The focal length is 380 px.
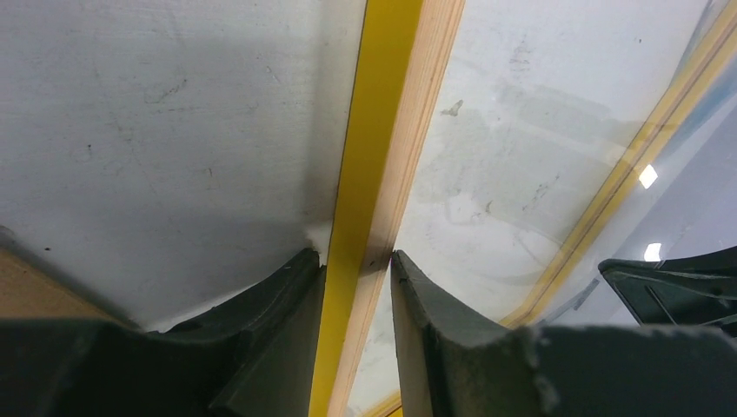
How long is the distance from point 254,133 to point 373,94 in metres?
0.04

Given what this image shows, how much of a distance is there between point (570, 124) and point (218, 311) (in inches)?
8.86

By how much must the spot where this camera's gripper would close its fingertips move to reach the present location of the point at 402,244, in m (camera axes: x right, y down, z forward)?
(0.023, -0.001, 0.040)

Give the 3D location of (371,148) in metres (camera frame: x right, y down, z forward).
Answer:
(0.002, -0.020, 0.117)

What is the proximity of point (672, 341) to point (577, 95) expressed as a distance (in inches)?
8.40

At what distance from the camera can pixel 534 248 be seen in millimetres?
347

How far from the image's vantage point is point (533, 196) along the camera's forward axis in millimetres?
263

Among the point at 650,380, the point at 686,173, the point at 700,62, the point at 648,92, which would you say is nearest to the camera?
the point at 650,380

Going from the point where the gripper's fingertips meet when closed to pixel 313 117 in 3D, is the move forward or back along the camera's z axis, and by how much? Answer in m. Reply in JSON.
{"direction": "back", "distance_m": 0.039}

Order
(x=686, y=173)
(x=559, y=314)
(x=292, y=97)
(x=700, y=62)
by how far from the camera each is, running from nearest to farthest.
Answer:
(x=292, y=97)
(x=700, y=62)
(x=686, y=173)
(x=559, y=314)

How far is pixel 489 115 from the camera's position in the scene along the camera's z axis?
166 millimetres

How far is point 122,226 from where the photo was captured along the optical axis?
0.312 ft

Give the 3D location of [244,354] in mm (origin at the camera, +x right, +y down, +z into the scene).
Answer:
(-20, 23, 62)

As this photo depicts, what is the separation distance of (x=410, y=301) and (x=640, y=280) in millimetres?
330

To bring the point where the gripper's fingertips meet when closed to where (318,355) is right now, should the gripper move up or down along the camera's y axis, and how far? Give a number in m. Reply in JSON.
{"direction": "down", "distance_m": 0.053}

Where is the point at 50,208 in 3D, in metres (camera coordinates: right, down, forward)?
(-0.070, -0.001, 0.082)

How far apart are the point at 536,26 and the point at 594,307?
2.789 feet

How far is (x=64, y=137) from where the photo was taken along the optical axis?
7.6 cm

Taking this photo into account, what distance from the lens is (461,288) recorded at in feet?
0.94

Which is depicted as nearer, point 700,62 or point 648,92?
point 648,92

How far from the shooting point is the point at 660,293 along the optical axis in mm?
326

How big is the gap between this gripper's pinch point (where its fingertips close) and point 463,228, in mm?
96

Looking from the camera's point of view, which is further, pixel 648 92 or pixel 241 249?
pixel 648 92

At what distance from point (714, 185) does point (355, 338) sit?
2.407 feet

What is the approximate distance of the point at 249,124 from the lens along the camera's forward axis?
0.326ft

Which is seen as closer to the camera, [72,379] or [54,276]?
[72,379]

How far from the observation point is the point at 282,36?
0.09 m
